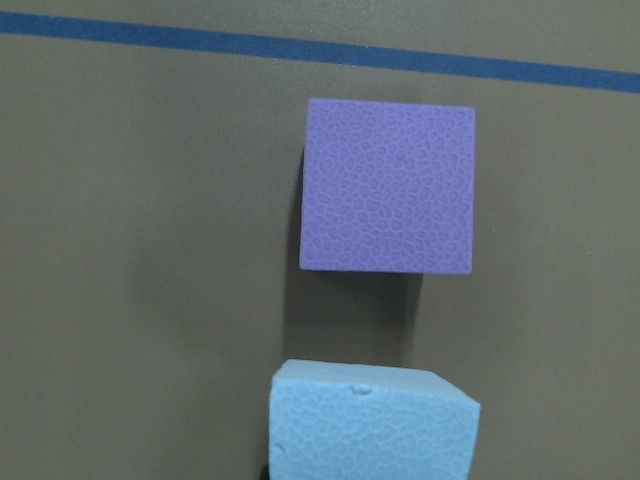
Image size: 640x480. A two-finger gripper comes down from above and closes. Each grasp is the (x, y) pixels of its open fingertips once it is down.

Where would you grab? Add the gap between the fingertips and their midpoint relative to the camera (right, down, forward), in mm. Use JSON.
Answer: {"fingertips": [[366, 297], [386, 96]], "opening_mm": 85, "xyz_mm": [24, -18, 193]}

